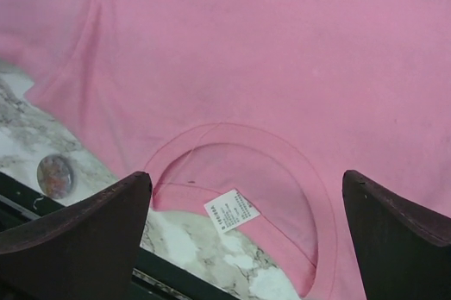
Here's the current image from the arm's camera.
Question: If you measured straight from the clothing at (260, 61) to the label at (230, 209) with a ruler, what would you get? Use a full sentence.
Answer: The distance from the clothing at (260, 61) to the label at (230, 209) is 13.1 cm.

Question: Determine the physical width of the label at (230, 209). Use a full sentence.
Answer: To fit around the label at (230, 209), the fingers should spread 3.6 cm.

